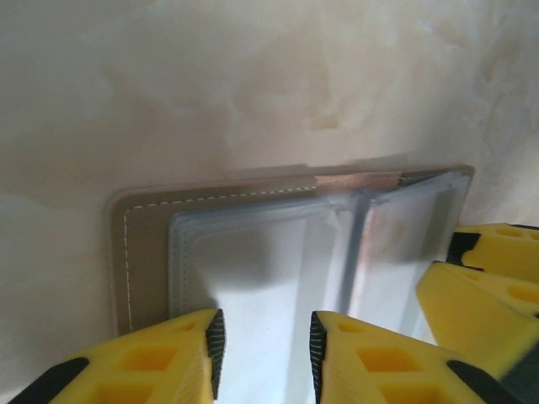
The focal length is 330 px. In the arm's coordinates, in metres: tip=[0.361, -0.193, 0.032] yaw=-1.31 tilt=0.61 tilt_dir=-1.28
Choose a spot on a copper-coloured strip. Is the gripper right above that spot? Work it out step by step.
Copper-coloured strip: pixel (354, 179)
Where the gripper would land: (245, 303)
Error right in the picture ≈ 0.045 m
Error up in the picture ≈ 0.030 m
Picture right, in the arm's axes = (cos(yaw), sin(yaw)) = (cos(-1.31), sin(-1.31)) = (0.258, -0.966)
Picture up, in the arm's axes = (-sin(yaw), cos(yaw)) = (0.966, 0.258)
Move = error right × picture right + error up × picture up = 0.045 × (0.258, -0.966) + 0.030 × (0.966, 0.258) = (0.041, -0.036) m
Target = tip + move = (0.361, -0.193) + (0.041, -0.036) = (0.402, -0.229) m
Distance to move = √(0.041² + (-0.036)²) = 0.055 m
Lined up (within 0.02 m)? 0.055 ≥ 0.02, so no
